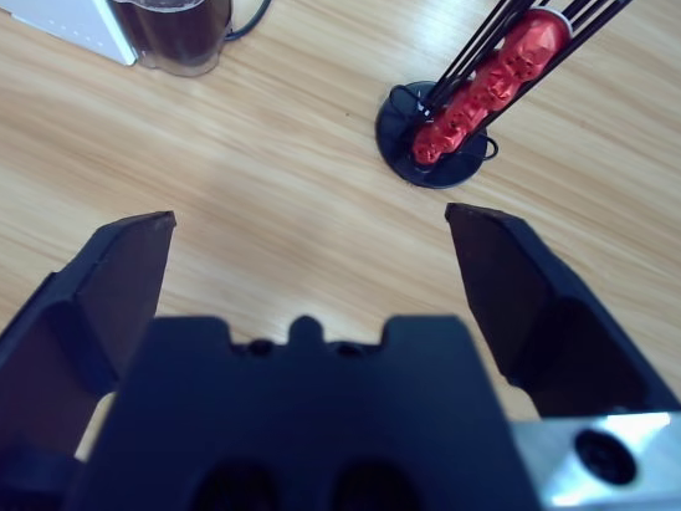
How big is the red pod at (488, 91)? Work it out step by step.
Physical size ≈ 14.8 cm
Endpoints: (422, 164), (559, 15)
Apparent size = √((559 - 422)² + (164 - 15)²) = 202 px
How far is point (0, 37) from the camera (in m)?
0.330
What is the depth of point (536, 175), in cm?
36.9
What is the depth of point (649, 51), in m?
0.423
